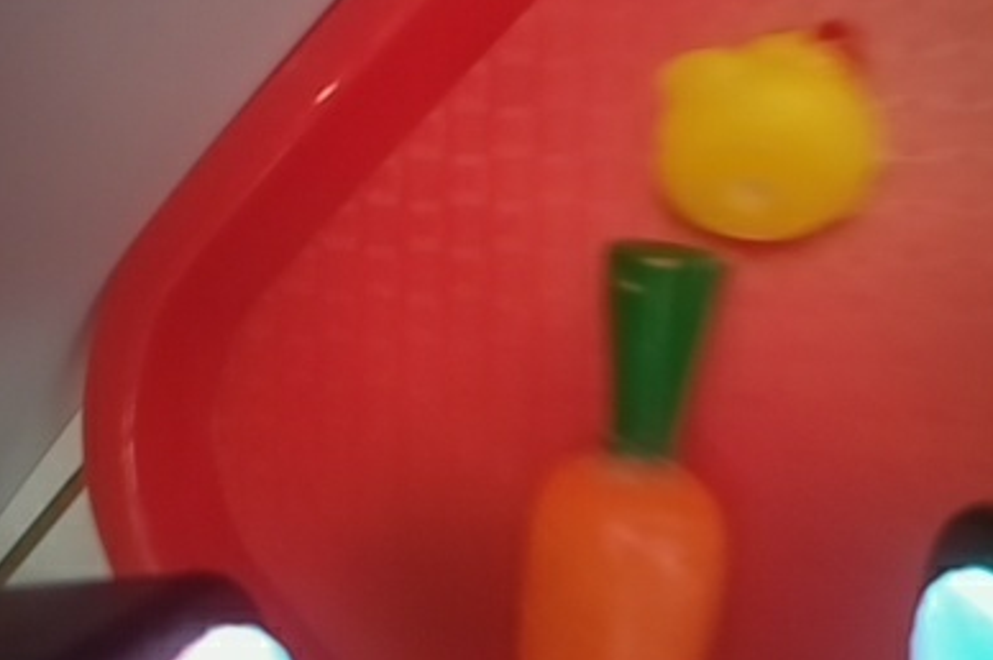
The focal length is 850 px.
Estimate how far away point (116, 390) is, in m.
0.154
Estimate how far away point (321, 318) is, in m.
0.155
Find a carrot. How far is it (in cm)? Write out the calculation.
Location: (630, 548)
Endpoints: (529, 560), (723, 580)
Apparent size = √((723 − 529)² + (580 − 560)²) = 195 px
Actual size ≈ 3.0 cm
Distance = focal length × actual size / apparent size = 850 × 3.0 / 195 = 13.1 cm
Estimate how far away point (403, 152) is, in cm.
15.1
